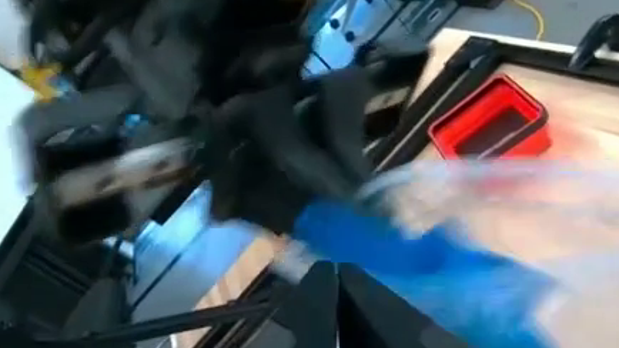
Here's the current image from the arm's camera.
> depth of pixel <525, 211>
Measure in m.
Along the camera's viewing axis, pixel <525, 211> is 0.507 m out.
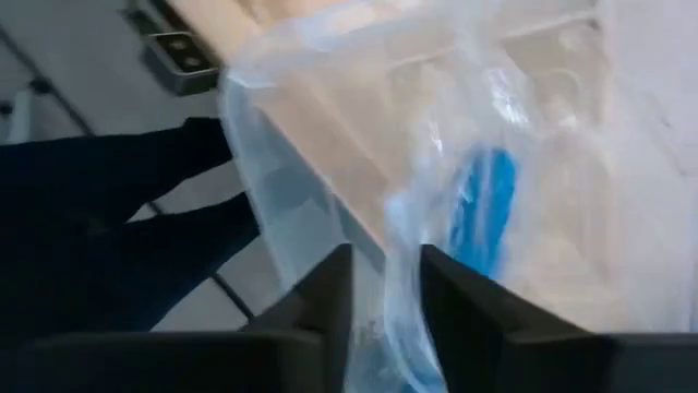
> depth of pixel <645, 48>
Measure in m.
Along the camera's viewing axis, pixel <645, 48> is 0.199 m out.
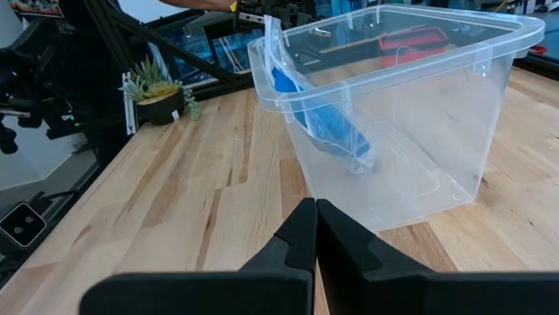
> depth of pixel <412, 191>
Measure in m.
Along the camera's viewing axis, pixel <412, 191> is 0.243 m out.
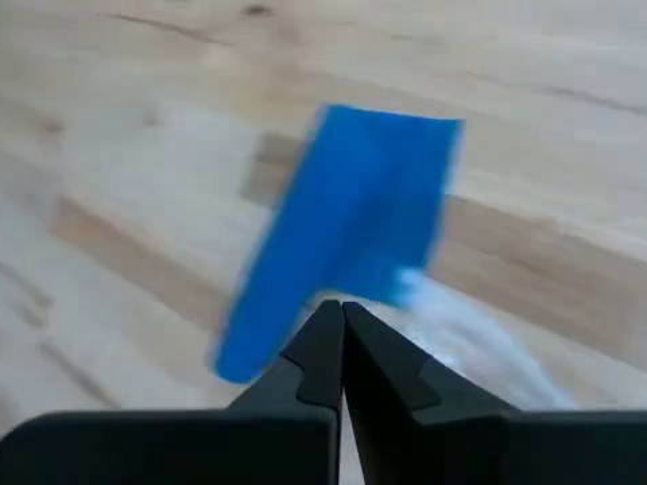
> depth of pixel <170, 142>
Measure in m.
Along the camera's viewing axis, pixel <170, 142> is 0.293 m out.
